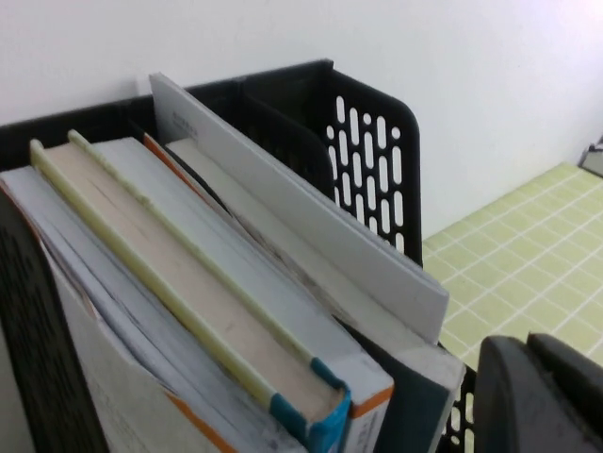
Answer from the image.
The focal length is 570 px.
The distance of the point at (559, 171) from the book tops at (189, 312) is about eighty-two centimetres.
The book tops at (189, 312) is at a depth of eighteen centimetres.
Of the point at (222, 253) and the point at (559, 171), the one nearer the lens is the point at (222, 253).
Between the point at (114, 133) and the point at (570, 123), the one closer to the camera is the point at (114, 133).
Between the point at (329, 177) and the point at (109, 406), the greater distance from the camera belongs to the point at (329, 177).
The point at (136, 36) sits thirty-two centimetres from the camera.
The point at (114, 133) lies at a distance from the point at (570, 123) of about sixty-nine centimetres.
